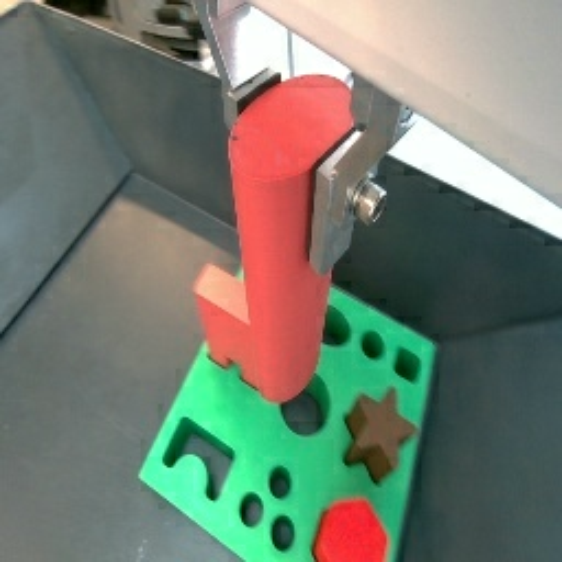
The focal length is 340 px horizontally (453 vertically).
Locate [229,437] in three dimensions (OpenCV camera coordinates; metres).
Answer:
(-0.044, 0.115, 0.333)

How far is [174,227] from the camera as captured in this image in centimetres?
50.0

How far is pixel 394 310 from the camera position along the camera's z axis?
45.0 centimetres

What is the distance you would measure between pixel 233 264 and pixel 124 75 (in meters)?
0.242

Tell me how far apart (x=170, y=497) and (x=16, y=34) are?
0.485m

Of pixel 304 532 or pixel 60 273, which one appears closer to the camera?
pixel 304 532

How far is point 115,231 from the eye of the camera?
1.620 feet

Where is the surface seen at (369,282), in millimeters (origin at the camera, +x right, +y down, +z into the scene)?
(124, 1, 445)

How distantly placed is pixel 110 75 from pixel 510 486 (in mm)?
584

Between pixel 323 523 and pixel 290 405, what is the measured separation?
11.6 cm

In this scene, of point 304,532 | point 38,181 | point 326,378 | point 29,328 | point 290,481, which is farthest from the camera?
point 38,181

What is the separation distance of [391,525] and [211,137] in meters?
0.388

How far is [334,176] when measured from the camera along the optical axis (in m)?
0.111

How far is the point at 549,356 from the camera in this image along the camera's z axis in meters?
0.335

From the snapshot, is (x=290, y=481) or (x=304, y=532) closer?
(x=304, y=532)

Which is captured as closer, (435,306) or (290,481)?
(290,481)

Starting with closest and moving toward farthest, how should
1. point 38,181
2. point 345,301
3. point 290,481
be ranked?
1. point 290,481
2. point 345,301
3. point 38,181

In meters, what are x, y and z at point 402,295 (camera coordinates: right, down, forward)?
(0.162, 0.014, 0.432)

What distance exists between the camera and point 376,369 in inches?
14.46

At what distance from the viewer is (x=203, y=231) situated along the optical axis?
498 mm

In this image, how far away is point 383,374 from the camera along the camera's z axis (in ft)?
1.198

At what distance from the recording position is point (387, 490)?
1.044 ft

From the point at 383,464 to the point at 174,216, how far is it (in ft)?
1.234
